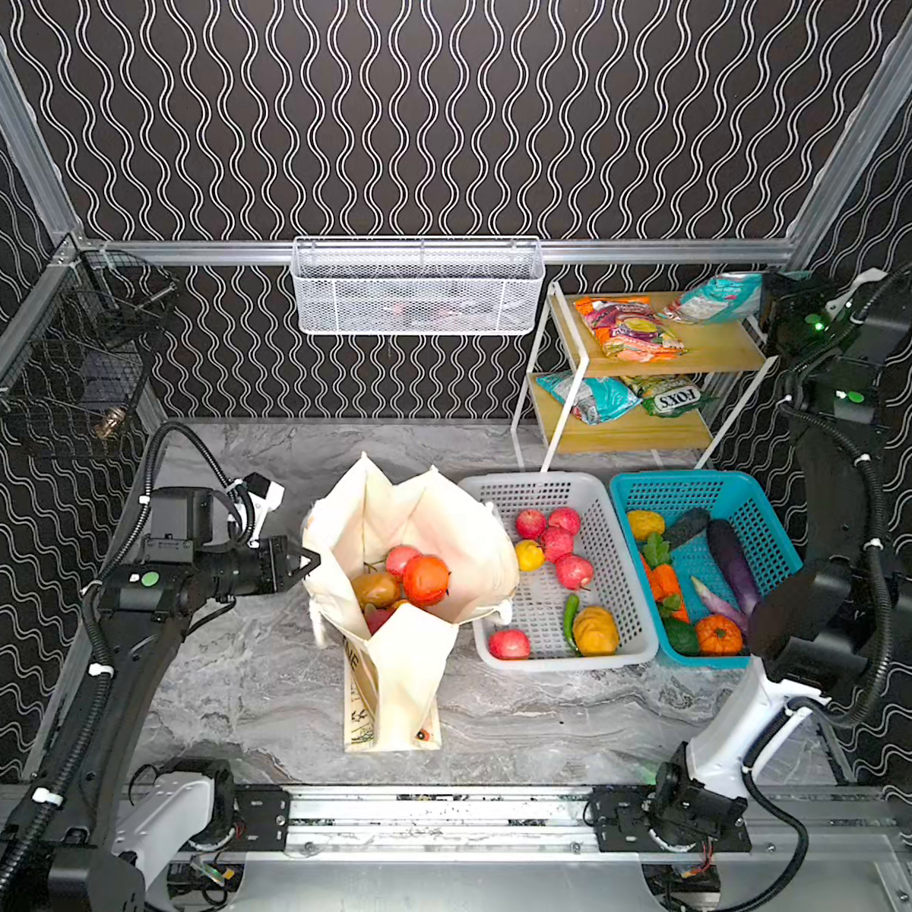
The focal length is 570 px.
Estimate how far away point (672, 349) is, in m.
0.838
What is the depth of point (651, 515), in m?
1.021
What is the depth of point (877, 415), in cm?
58.6
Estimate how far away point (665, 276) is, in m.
1.008
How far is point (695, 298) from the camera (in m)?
0.810
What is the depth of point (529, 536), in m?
1.000
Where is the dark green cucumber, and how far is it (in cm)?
(683, 527), 102.1 cm
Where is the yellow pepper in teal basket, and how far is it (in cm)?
(643, 524), 100.5 cm
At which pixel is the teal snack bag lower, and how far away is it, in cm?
(590, 400), 100.7 cm
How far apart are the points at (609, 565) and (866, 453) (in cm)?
44.0
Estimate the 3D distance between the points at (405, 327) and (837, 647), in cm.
69.7
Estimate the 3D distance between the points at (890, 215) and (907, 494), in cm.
38.3
